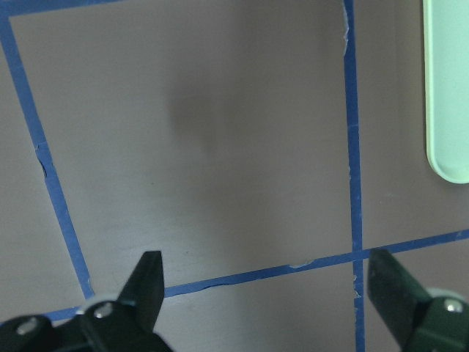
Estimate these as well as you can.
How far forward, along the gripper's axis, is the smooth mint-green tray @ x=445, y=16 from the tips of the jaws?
13.5 centimeters.
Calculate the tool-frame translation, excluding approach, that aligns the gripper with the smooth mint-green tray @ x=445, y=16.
Right 14.2 centimeters, up 13.6 centimeters.
